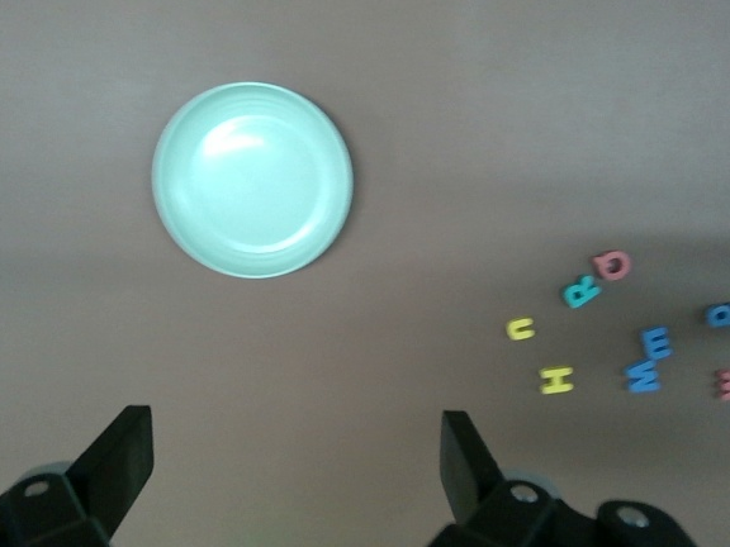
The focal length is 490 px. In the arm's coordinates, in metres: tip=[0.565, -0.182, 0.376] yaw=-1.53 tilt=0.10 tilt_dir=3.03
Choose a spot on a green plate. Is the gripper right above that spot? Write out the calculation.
Green plate: pixel (252, 170)
Going straight down, the gripper lands at: (323, 245)
Gap right in the picture ≈ -0.074 m
Gap up in the picture ≈ 0.077 m
Picture right, in the arm's axes = (cos(yaw), sin(yaw)) = (cos(-1.53), sin(-1.53)) = (0.041, -0.999)
Picture up, in the arm's axes = (-sin(yaw), cos(yaw)) = (0.999, 0.041)
Move = gap right × picture right + gap up × picture up = -0.074 × (0.041, -0.999) + 0.077 × (0.999, 0.041) = (0.074, 0.077) m
Goal = tip + move = (0.565, -0.182) + (0.074, 0.077) = (0.639, -0.105) m
Distance to move = √(0.074² + 0.077²) = 0.107 m
Lined up (within 0.02 m)? 0.107 ≥ 0.02, so no
